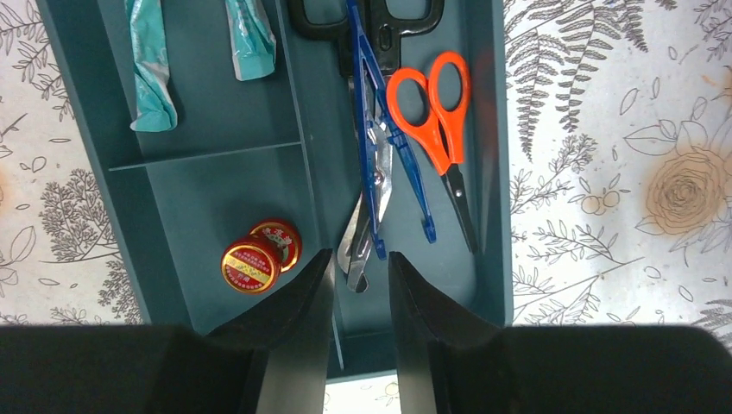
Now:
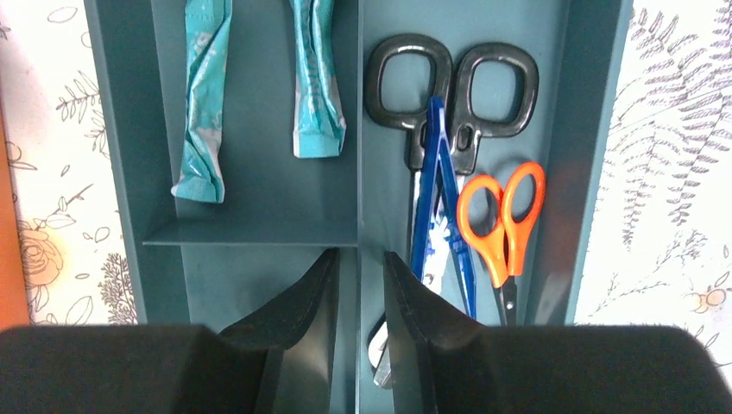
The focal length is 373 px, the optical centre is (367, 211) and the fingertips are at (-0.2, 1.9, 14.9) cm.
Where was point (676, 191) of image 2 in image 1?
[564, 99]
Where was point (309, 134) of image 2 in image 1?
[247, 57]
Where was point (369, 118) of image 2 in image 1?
[298, 33]
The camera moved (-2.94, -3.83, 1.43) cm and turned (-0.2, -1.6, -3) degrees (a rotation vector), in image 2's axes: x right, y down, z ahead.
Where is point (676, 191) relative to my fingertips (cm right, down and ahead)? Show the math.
Same point in image 1: (564, 99)
Lens distortion: small
With the camera's turn undone = (564, 99) rotated by (0.2, 1.6, 3) degrees = (583, 107)
Parallax in x = 583 - 676 = -93 px
Pixels from centre = 583 - 367 = 216 px
Depth = (focal length * move right - pixels from centre * move ahead) / parallax = (373 * (-2.94) - 216 * 1.43) / (-93) = (-1096.62 - 308.88) / (-93) = -1405.5 / (-93) = 15.1 cm
Right of the camera: about 12.7 cm
Down from the camera: about -0.8 cm
From the fingertips = (right, down, depth) - fingertips = (12.7, -0.8, 15.1) - (-0.2, 1.9, 14.9) = (12.9, -2.7, 0.2) cm
Between the fingers? no
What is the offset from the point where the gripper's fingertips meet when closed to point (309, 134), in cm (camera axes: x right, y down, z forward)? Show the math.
Same point in image 1: (247, 57)
Lens distortion: small
With the camera's turn undone = (247, 57) rotated by (0.2, 1.6, 3) degrees = (266, 51)
Parallax in y = 51 - 134 = -83 px
Pixels from centre = 51 - 211 = -160 px
Depth = (focal length * move down - pixels from centre * move ahead) / parallax = (373 * (-3.83) - (-160) * 1.43) / (-83) = (-1428.59 - (-228.8)) / (-83) = -1199.79 / (-83) = 14.5 cm
Right of the camera = (x - centre x) * depth / focal length = (309 - 367) * 14.5 / 373 = -2.3 cm
Down from the camera = (y - centre y) * depth / focal length = (134 - 211) * 14.5 / 373 = -3.0 cm
From the fingertips = (right, down, depth) - fingertips = (-2.3, -3.0, 14.5) - (-0.2, 1.9, 14.9) = (-2.1, -4.9, -0.4) cm
Between the fingers? no
